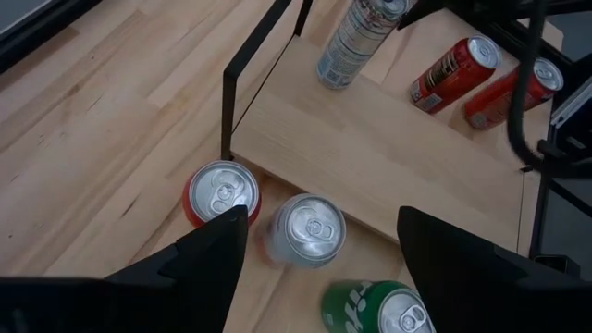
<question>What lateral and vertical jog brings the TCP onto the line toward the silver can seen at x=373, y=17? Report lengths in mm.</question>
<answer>right: 62, up: 96</answer>
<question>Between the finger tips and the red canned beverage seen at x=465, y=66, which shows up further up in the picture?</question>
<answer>the red canned beverage seen at x=465, y=66</answer>
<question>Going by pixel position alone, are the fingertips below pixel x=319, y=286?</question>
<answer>no</answer>
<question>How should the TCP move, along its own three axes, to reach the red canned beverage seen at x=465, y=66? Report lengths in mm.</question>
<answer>right: 214, up: 50, forward: 327</answer>
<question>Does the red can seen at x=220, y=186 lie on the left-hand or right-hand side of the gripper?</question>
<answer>left</answer>
